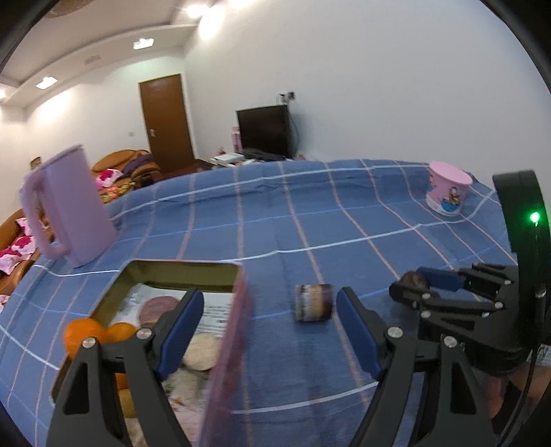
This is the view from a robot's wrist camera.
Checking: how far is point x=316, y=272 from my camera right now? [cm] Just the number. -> 23.4
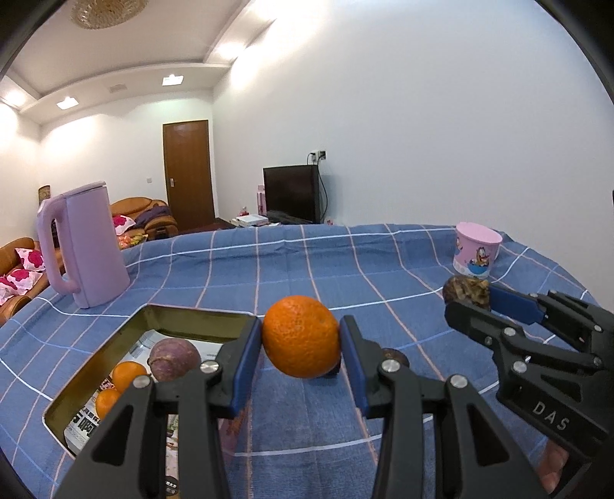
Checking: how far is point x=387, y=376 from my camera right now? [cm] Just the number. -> 7.1
